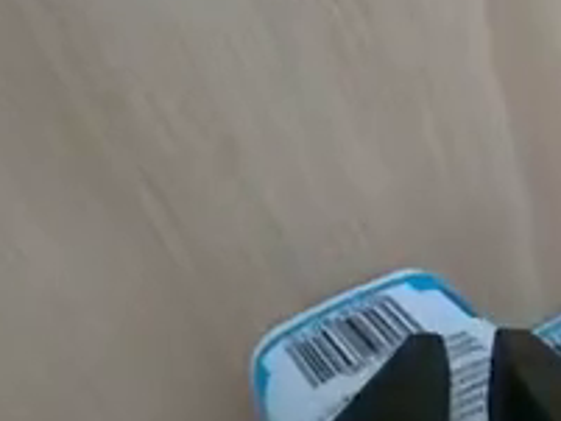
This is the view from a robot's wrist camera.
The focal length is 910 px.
### What's the range from the camera to the spot at pixel (322, 347)? Tell me briefly.
5.7 inches, roughly.

### Based on this photo, what's the distance between the spot at pixel (481, 235) and the shelf seen at (40, 76)? Tell me briefly.
It's about 3.2 inches.

### Tell me the distance between the spot at pixel (322, 347) and the spot at pixel (294, 416). Tell me briefly.
They're about 0.5 inches apart.

### Depth to the shelf seen at (40, 76), please. Tell me briefly.
About 5.0 inches.

### which of the spot at pixel (294, 416) and the spot at pixel (394, 271) does the camera see from farther away
Tell me briefly.
The spot at pixel (394, 271), by depth.

### The spot at pixel (431, 48) to the spot at pixel (316, 349), how far? Tell me briefly.
2.1 inches

### In terms of depth, which comes first from the camera: the spot at pixel (481, 235) or the spot at pixel (157, 227)? Tell me briefly.
The spot at pixel (157, 227) is closer.

